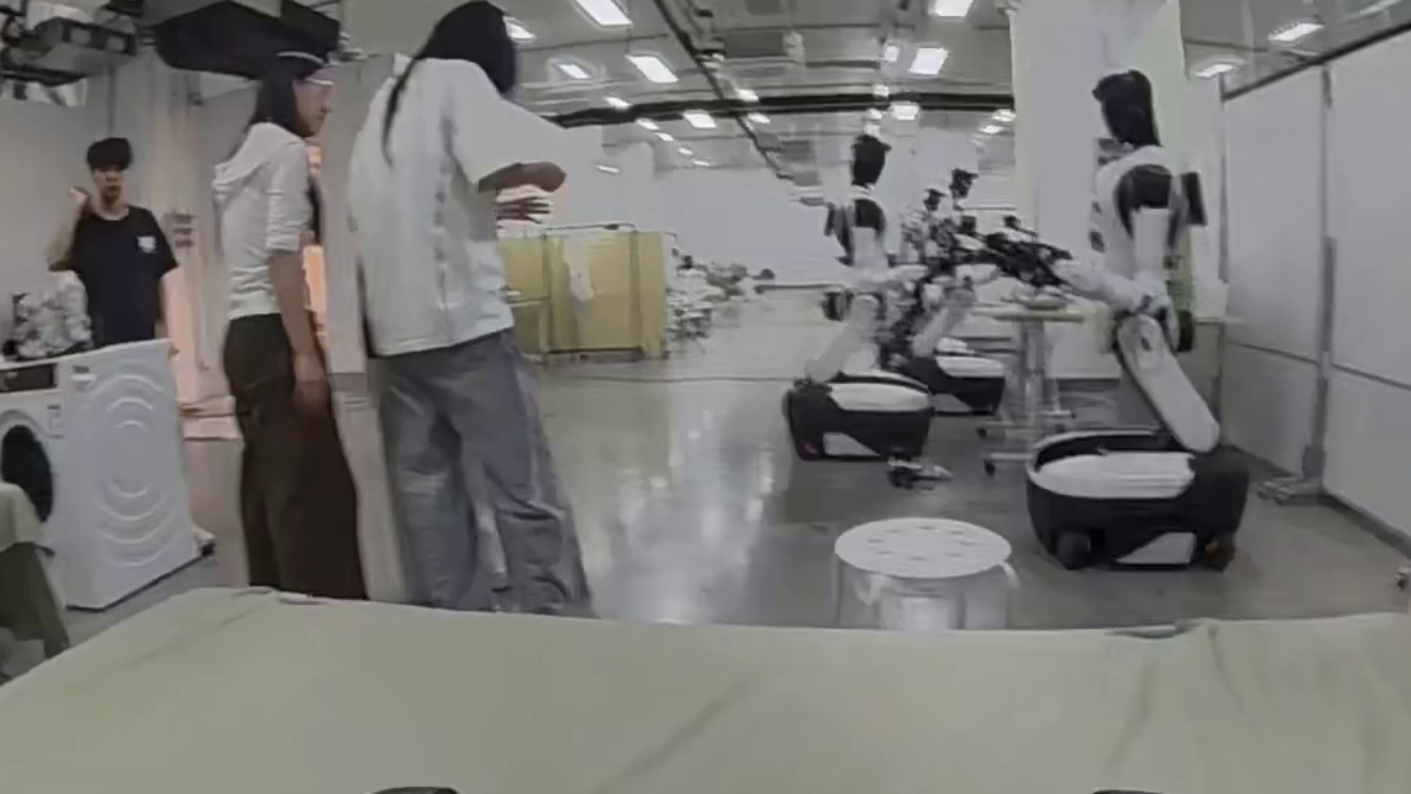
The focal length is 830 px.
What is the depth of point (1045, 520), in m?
2.506
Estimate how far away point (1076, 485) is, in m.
2.403
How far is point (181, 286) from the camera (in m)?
6.338
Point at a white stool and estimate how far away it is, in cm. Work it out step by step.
Position in the image: (898, 571)
Opposite edges: (836, 573), (1013, 573)
Size in pixels = 1013 - 836 = 177 px
Physical size ~ 29.9 cm
Distance = focal length * physical size / size in pixels = 830 * 29.9 / 177 = 140.2 cm
